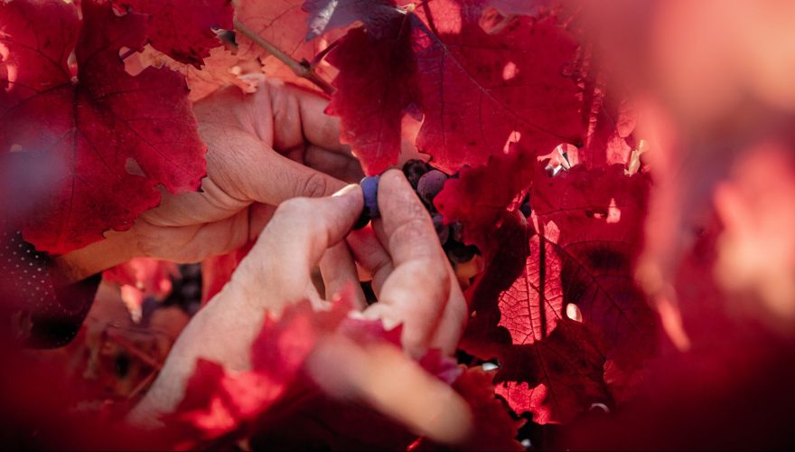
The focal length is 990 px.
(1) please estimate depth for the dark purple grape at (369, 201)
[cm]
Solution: About 34.5 centimetres from the camera.
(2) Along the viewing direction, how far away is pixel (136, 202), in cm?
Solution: Approximately 32.7 centimetres.
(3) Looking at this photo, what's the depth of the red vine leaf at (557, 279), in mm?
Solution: Around 332 millimetres.
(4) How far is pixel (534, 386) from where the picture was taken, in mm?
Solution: 328 millimetres from the camera.
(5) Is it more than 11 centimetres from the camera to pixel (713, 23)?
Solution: yes
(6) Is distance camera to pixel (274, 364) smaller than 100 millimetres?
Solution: no
